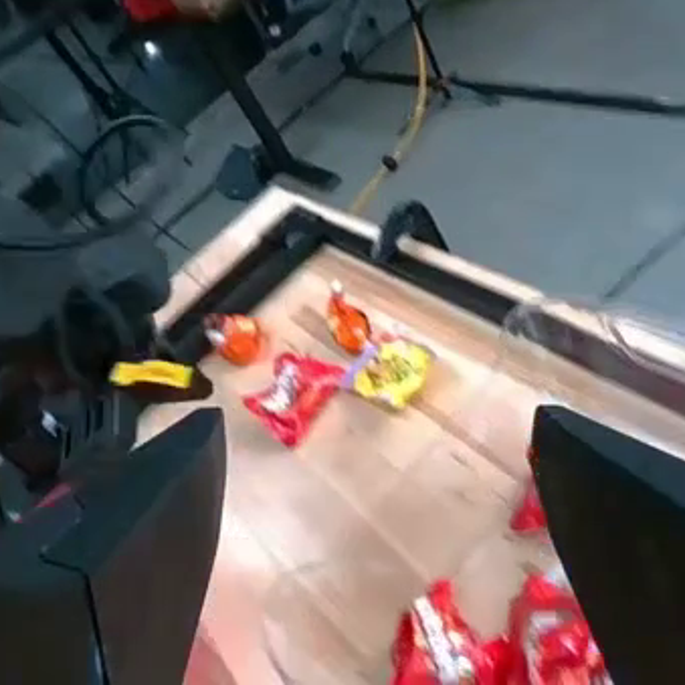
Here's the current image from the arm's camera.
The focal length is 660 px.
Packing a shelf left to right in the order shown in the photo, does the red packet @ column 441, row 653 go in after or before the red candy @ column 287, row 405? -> After
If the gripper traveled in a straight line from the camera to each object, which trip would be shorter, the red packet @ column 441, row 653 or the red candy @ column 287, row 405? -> The red packet
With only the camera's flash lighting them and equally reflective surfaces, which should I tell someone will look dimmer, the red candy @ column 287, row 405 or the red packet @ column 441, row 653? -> The red candy
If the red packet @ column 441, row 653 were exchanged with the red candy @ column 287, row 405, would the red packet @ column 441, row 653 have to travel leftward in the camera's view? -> Yes
